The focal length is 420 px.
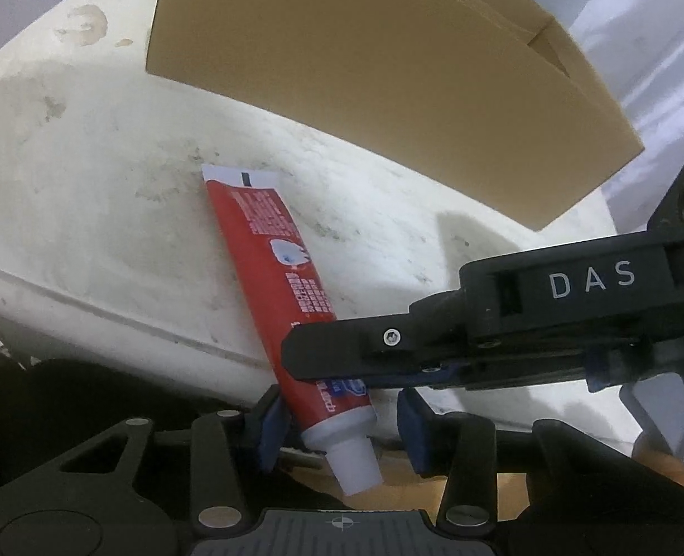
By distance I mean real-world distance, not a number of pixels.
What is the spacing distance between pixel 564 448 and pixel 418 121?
0.659ft

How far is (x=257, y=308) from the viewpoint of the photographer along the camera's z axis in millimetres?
150

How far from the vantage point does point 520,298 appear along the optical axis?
8.0 cm

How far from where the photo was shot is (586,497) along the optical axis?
5.8 centimetres

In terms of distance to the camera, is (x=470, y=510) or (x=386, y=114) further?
(x=386, y=114)

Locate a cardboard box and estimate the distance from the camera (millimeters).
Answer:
[371,53], 197 millimeters

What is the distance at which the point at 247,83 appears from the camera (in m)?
0.217

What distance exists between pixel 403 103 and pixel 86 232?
17.7 centimetres

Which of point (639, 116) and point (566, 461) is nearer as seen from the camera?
point (566, 461)

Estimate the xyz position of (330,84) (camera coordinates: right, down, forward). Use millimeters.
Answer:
(-7, -109, 215)

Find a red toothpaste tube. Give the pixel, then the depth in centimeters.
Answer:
[282,288], 14.9 centimeters

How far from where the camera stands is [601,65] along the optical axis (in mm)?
465

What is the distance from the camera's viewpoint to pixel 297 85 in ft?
0.712

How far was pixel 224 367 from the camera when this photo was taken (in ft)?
0.496

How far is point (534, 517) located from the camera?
0.056 metres

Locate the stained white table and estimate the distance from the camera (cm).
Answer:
(64, 199), 15.0 cm

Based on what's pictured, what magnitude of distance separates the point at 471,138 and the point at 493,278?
18.0 centimetres

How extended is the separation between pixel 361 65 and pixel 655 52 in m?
0.596

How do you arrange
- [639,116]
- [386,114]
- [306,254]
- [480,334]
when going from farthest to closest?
[639,116], [386,114], [306,254], [480,334]

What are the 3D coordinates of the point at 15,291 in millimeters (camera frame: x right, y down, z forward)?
(-126, 2, 124)
